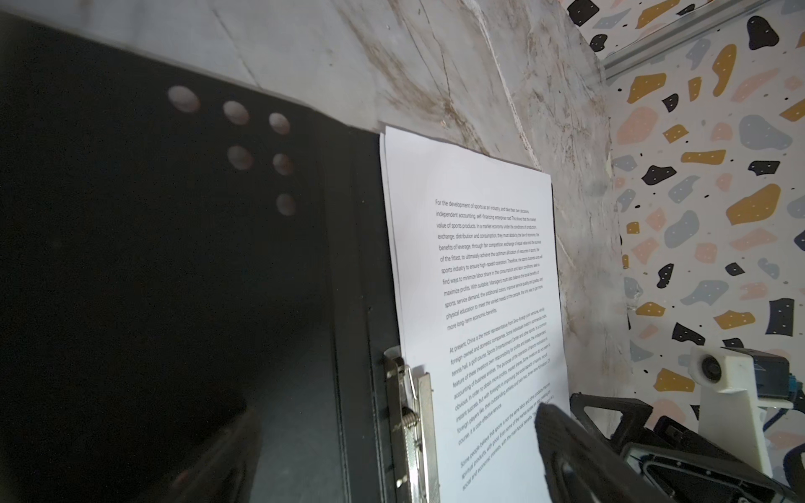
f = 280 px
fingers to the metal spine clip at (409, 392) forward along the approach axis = 41 millimetres
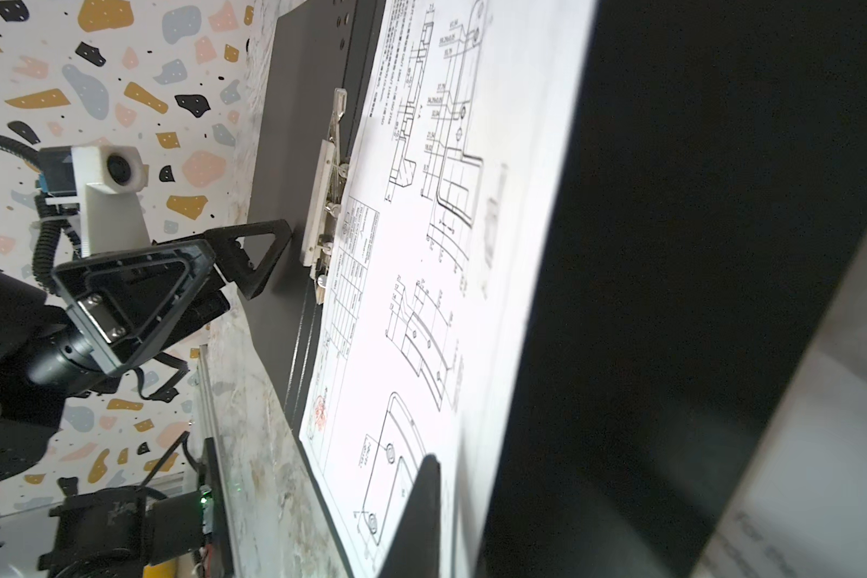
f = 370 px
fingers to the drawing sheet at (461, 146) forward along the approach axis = 89 millimetres
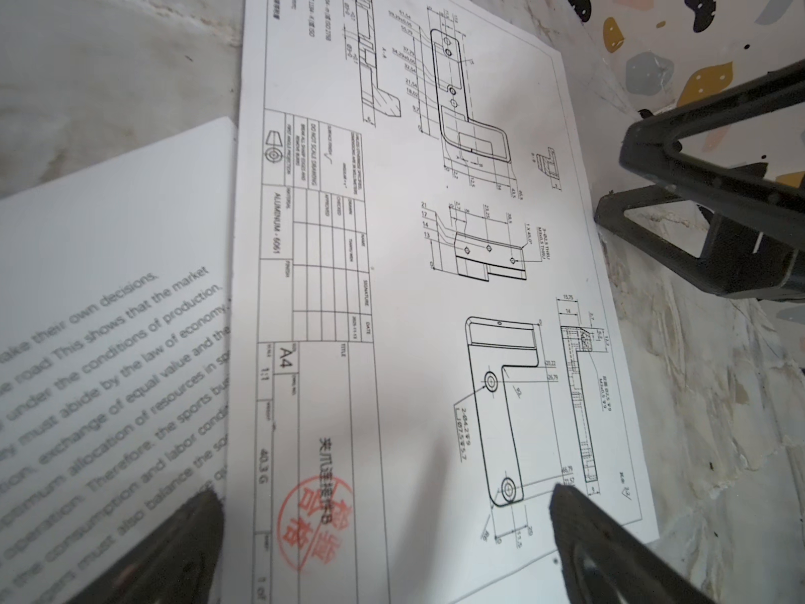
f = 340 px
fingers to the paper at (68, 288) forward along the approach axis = 26 millimetres
